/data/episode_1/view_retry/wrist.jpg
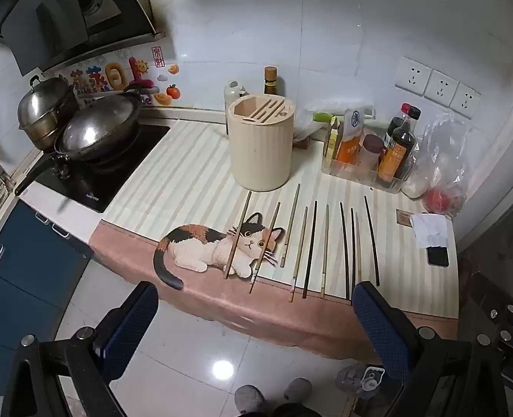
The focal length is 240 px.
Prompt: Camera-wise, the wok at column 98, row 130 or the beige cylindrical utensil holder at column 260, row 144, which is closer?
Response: The beige cylindrical utensil holder

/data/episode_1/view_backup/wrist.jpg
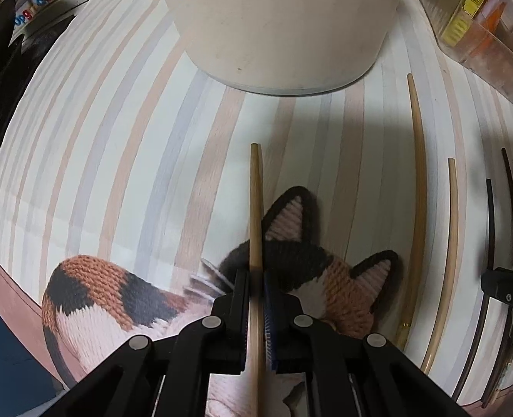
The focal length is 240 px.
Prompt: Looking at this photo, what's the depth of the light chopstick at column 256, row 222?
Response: 5.4 inches

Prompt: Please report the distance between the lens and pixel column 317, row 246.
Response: 5.3 inches

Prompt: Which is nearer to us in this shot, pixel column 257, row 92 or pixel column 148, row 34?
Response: Pixel column 257, row 92

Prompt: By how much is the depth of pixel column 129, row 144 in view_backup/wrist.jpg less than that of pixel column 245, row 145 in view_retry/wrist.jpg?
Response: 12.2 inches

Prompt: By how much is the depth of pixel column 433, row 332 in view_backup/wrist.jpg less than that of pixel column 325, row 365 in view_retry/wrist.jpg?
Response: 31.5 inches

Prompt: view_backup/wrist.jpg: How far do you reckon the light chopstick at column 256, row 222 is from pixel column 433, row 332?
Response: 6.2 inches

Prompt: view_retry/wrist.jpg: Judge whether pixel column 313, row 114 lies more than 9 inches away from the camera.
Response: Yes

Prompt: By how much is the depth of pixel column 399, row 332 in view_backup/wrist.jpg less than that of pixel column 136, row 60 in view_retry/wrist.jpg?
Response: 19.9 inches

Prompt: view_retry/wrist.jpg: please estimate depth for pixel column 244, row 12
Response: 17.3 inches

